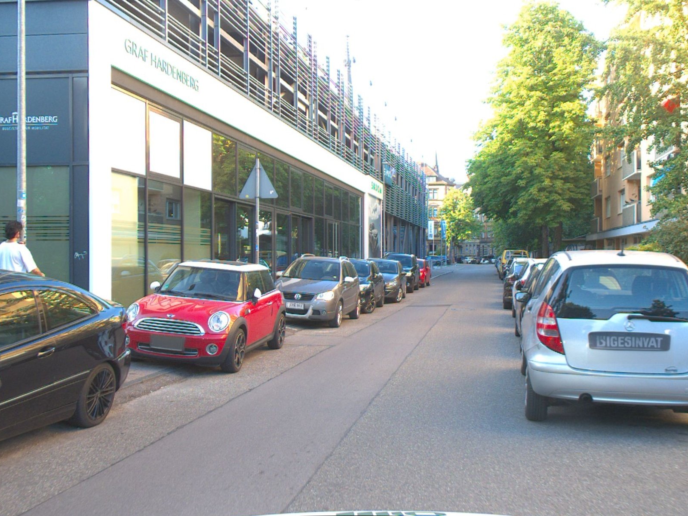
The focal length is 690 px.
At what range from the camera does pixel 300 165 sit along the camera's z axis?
2606 cm

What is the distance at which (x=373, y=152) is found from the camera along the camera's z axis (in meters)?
43.6

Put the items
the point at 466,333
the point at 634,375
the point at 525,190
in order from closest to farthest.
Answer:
the point at 634,375, the point at 466,333, the point at 525,190

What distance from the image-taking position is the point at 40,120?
12.6 metres

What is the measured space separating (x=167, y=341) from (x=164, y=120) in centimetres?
744

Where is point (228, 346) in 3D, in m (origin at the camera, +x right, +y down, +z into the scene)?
(-1.58, 1.15, 9.54)

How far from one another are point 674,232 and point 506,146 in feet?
80.0

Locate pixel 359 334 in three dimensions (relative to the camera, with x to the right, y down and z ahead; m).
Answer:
(0.31, 1.49, 14.23)

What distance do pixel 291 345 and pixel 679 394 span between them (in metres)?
7.78

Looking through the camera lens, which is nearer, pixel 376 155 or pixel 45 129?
pixel 45 129

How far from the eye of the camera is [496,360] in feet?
33.9

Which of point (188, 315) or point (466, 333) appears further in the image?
point (466, 333)

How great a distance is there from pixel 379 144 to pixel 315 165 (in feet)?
57.4

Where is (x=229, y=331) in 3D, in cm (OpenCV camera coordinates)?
(-156, 95, 946)

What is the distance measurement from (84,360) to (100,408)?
55 cm

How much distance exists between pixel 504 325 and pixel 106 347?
10885 millimetres

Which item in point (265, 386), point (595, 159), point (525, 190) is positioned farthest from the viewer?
point (595, 159)

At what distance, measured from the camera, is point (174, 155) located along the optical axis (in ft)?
51.7

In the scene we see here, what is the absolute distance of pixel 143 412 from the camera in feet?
24.2

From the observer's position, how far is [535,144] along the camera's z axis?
140 feet

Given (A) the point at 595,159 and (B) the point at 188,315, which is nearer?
(B) the point at 188,315

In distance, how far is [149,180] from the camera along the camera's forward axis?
14641 millimetres

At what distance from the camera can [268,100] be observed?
22.5 m
